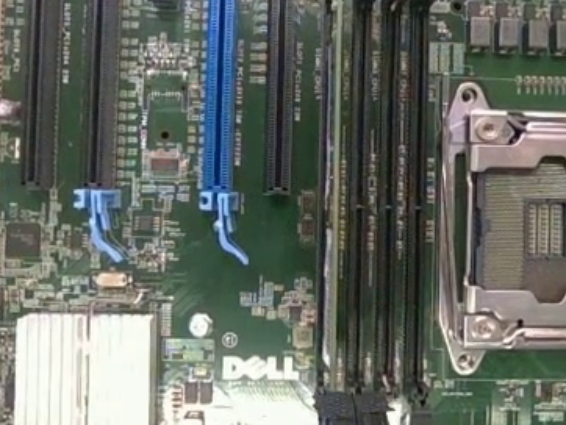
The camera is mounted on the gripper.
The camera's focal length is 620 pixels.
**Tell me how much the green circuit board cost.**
Can't tell from the photo.

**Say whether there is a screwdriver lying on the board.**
No.

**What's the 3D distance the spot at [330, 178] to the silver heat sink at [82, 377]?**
~107 mm.

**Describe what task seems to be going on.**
Someone or something seems to be assembling, servicing or inspecting a computer motherboard.

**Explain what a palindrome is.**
A palindrome is a word or phrase that reads the same forwards and backwards.

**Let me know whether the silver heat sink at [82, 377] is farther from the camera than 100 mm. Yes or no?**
Yes.

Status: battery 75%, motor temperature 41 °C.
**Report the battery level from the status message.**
75%

